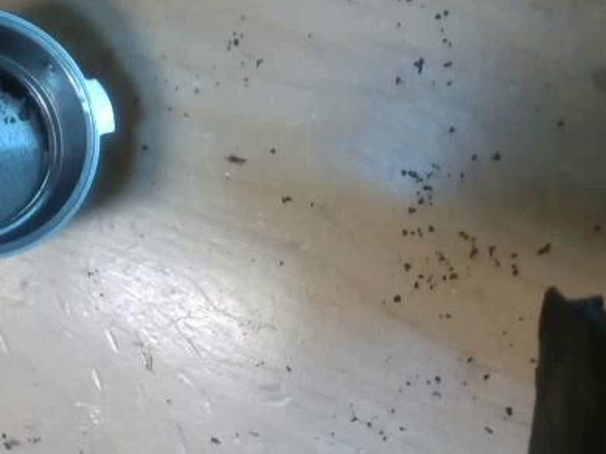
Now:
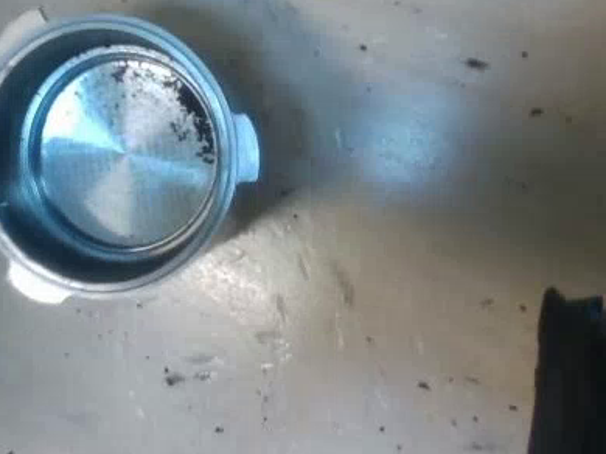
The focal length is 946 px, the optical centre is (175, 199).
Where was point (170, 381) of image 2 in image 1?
[7, 446]
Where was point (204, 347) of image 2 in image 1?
[34, 412]
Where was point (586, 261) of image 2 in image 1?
[336, 327]
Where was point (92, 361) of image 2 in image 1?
out of view
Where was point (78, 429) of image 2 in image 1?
out of view
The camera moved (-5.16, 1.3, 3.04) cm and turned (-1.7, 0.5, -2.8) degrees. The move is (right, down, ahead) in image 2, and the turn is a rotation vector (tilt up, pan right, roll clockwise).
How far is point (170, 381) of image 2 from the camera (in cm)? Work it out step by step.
In image 1: (7, 446)
Lens distortion: small
With the camera's turn undone = (7, 446) rotated by (1.7, -0.5, 2.8) degrees = (-11, 408)
Disparity in x = -11 - 170 = -181 px
Pixels from centre = -11 - 175 = -186 px
Depth = (focal length × move right - pixels from centre × move ahead) / disparity = (946 × (-5.16) - (-186) × 3.04) / (-181) = (-4881.36 - (-565.44)) / (-181) = -4315.92 / (-181) = 23.8 cm
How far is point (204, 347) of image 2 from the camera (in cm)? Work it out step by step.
In image 1: (34, 412)
Lens distortion: small
With the camera's turn undone = (34, 412) rotated by (1.7, -0.5, 2.8) degrees = (17, 376)
Disparity in x = 17 - 204 = -187 px
Pixels from centre = 17 - 175 = -158 px
Depth = (focal length × move right - pixels from centre × move ahead) / disparity = (946 × (-5.16) - (-158) × 3.04) / (-187) = (-4881.36 - (-480.32)) / (-187) = -4401.04 / (-187) = 23.5 cm
